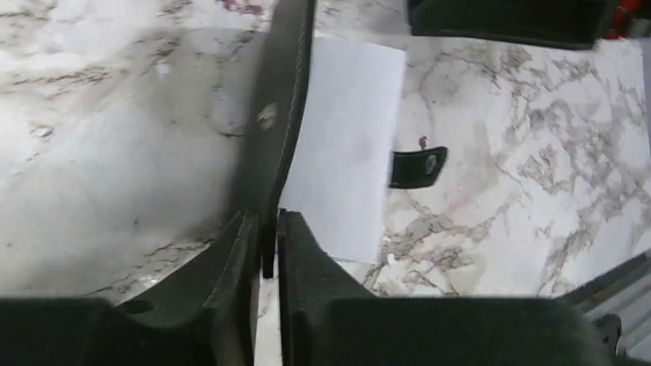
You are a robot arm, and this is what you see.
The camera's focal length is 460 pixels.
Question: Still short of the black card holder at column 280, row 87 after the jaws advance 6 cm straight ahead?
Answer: no

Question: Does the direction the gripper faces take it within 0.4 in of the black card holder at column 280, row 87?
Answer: no

